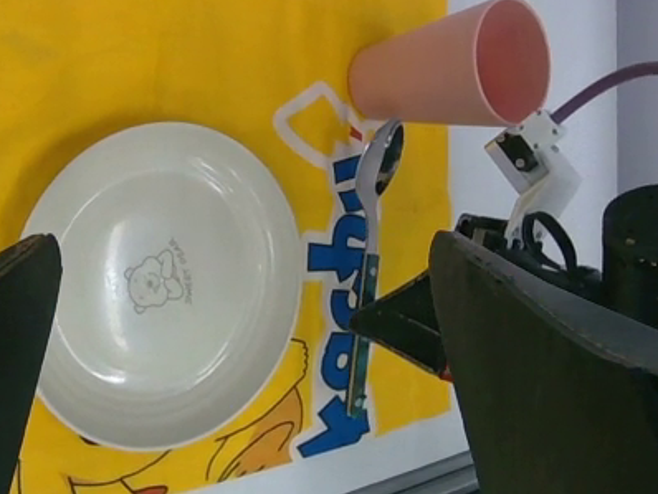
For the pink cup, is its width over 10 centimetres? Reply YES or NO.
NO
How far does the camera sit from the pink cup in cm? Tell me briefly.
About 40 centimetres from the camera.
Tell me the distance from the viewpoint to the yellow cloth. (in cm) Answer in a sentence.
I'd say 39 centimetres.
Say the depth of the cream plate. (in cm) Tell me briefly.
42 centimetres.
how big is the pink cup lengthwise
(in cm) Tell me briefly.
About 14 centimetres, I think.
